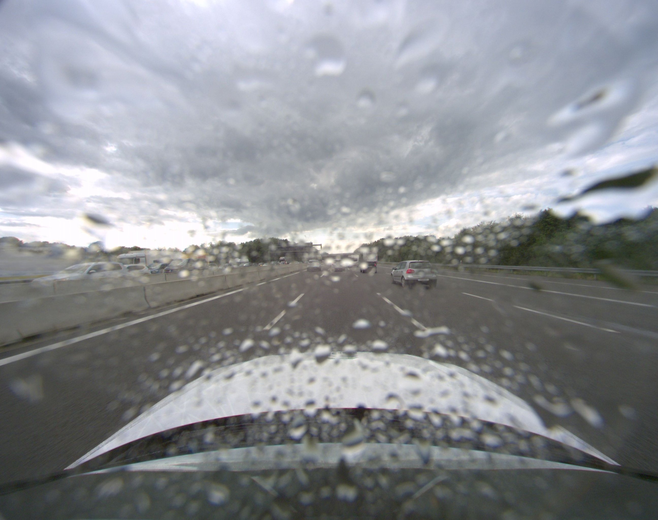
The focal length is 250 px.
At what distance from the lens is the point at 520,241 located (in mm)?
36839

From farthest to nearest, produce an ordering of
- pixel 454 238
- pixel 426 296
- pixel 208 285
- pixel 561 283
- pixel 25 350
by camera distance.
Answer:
1. pixel 454 238
2. pixel 561 283
3. pixel 208 285
4. pixel 426 296
5. pixel 25 350

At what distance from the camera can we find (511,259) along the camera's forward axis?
37603 mm

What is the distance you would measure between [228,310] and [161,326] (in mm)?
2022

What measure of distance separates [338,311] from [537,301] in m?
6.96

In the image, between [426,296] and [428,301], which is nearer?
[428,301]

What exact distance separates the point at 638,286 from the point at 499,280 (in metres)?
5.93

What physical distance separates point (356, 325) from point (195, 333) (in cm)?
355

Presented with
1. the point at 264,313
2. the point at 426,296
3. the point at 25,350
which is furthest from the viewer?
the point at 426,296

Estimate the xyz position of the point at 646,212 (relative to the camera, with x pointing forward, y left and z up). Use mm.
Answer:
(26107, -33138, 4781)

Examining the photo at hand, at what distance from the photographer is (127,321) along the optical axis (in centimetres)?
623

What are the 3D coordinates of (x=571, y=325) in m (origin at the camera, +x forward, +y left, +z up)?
(5.43, -5.25, -1.46)

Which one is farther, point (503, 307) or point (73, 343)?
point (503, 307)

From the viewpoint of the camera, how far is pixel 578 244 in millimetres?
28585

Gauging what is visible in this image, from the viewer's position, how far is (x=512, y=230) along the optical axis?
42164mm

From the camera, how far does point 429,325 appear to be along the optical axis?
5546 mm

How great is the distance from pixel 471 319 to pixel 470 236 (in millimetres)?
47410

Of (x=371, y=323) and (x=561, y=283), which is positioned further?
(x=561, y=283)

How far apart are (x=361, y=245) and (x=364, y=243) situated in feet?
2.92

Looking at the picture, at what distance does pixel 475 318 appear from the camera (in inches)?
243

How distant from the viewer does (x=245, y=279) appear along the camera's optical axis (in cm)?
1741

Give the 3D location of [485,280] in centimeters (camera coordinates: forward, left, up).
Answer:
(1692, -1044, -146)

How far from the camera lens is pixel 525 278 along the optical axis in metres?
17.5
